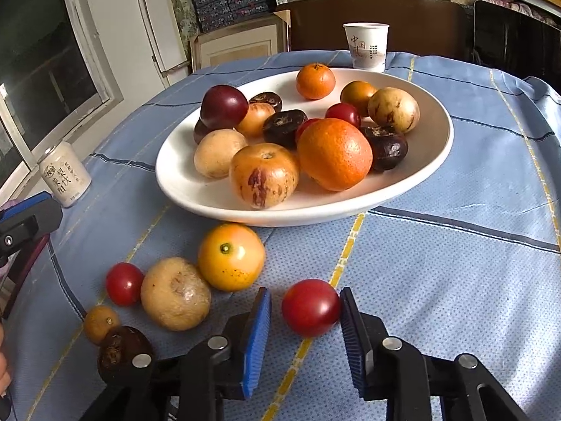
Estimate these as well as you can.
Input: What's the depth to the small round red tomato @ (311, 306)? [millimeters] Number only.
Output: 109
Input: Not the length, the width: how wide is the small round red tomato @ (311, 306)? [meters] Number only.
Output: 0.027
